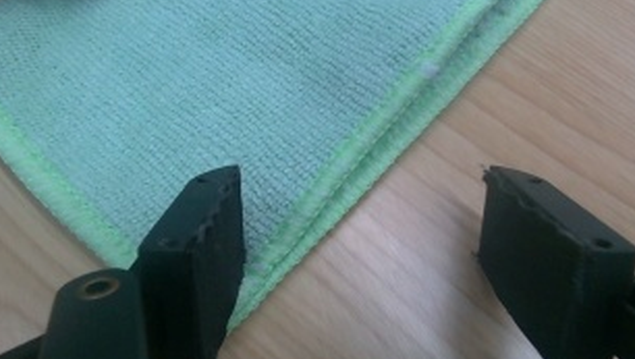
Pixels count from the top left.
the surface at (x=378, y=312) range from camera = 10.4 cm
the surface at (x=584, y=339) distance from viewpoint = 6.6 cm
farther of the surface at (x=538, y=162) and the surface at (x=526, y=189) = The surface at (x=538, y=162)
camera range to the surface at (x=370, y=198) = 11.5 cm
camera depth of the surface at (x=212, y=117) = 10.7 cm
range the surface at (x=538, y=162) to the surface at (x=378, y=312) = 5.8 cm
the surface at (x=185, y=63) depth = 11.7 cm
